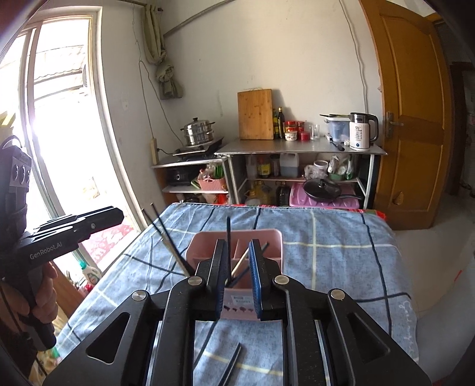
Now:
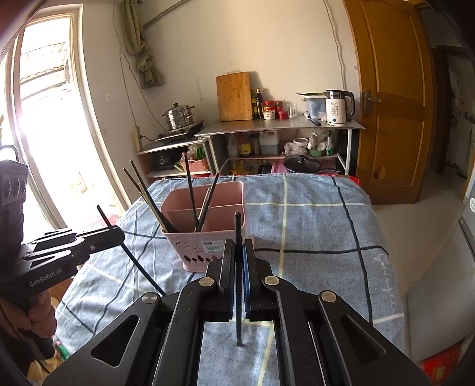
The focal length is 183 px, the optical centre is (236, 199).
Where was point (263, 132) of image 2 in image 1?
[284, 153]
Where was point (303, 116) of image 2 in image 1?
[325, 138]
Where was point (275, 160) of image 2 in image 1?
[294, 182]
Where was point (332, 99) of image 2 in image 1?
[356, 123]
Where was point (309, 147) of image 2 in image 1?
[330, 171]
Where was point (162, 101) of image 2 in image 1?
[181, 114]
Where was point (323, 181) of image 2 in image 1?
[352, 218]
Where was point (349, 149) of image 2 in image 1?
[370, 176]
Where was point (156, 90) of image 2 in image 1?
[176, 102]
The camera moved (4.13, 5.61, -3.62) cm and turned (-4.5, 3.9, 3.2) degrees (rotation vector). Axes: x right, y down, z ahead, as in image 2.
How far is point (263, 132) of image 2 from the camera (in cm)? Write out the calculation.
Same point in image 1: (284, 153)
Lens distortion: small
With the camera's turn undone = (284, 153) rotated by (4.5, -3.9, -3.2) degrees = (269, 136)
Parallax in x = 269 - 263 = 6 px, too small to triangulate
Depth by eye ≈ 146.8 cm
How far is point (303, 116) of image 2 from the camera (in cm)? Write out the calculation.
Same point in image 1: (325, 138)
Lens distortion: too large to triangulate
Depth by eye ≈ 134.9 cm
